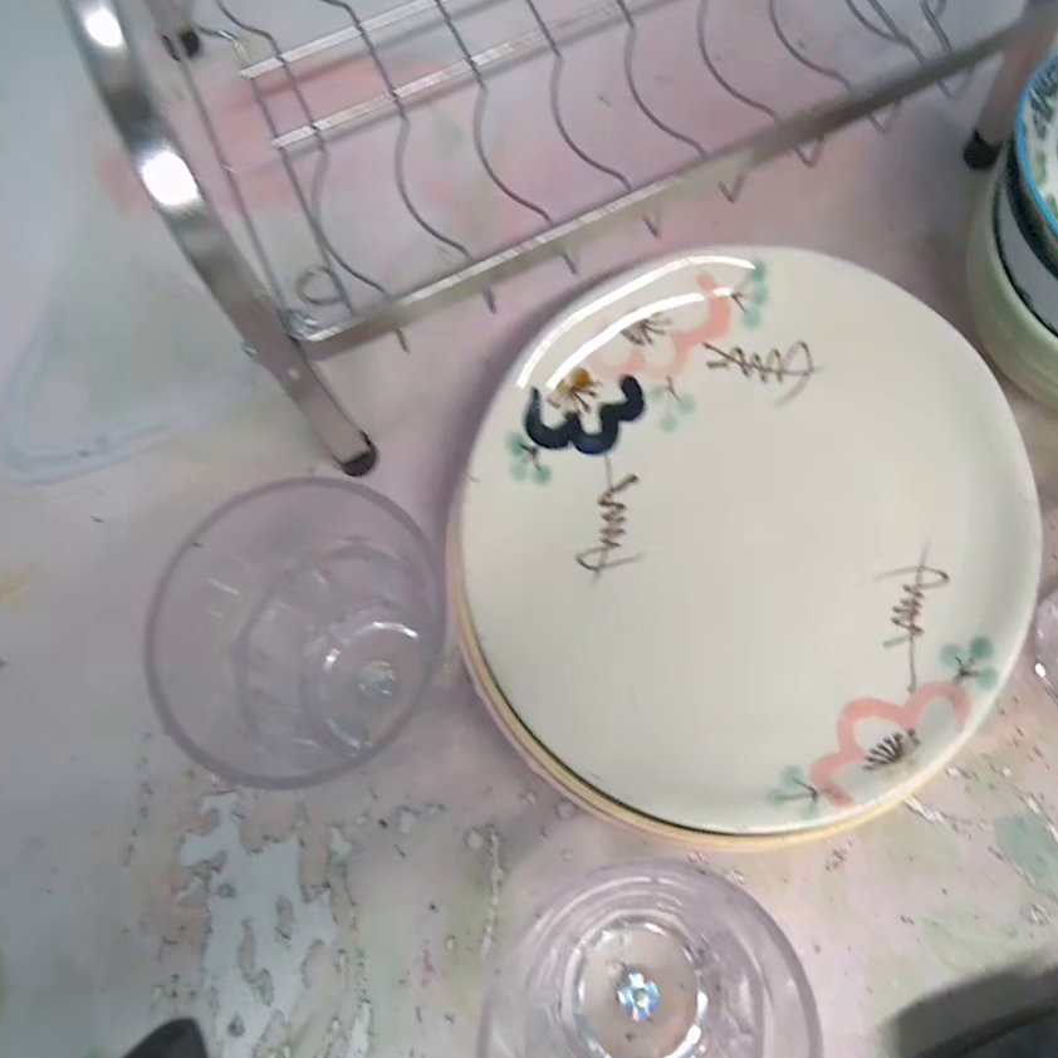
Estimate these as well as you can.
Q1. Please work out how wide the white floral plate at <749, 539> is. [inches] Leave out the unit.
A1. 7.9

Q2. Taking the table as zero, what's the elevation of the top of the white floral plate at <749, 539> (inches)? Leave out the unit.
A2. 1.9

